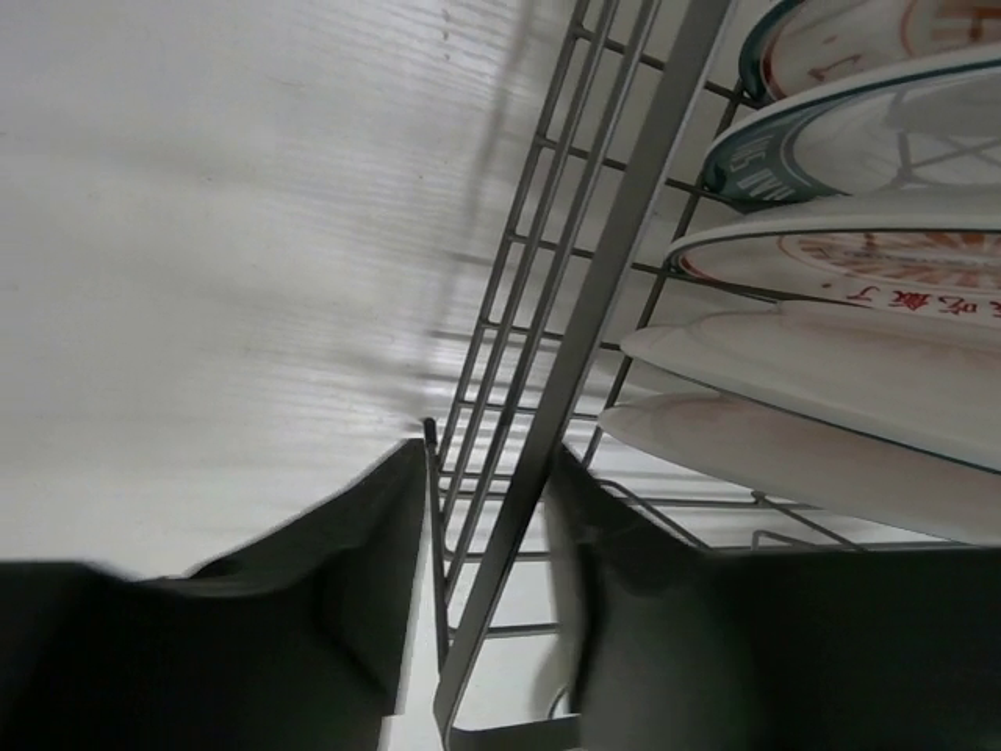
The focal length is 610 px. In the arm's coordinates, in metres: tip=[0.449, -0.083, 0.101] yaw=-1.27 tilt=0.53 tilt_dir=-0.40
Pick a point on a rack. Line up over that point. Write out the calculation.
Rack: at (540, 441)
Where the gripper would land: (481, 450)
Error right in the picture ≈ 0.001 m
Error up in the picture ≈ 0.022 m
Picture right, in the arm's axes = (cos(yaw), sin(yaw)) = (cos(-1.27), sin(-1.27)) = (0.296, -0.955)
Picture up, in the arm's axes = (-sin(yaw), cos(yaw)) = (0.955, 0.296)
Move = error right · picture right + error up · picture up = 0.001 · (0.296, -0.955) + 0.022 · (0.955, 0.296) = (0.021, 0.006) m
Goal = tip + move = (0.449, -0.083) + (0.021, 0.006) = (0.470, -0.077) m
Length of the move = √(0.021² + 0.006²) = 0.022 m
Already lined up (within 0.02 m)? 0.022 ≥ 0.02, so no
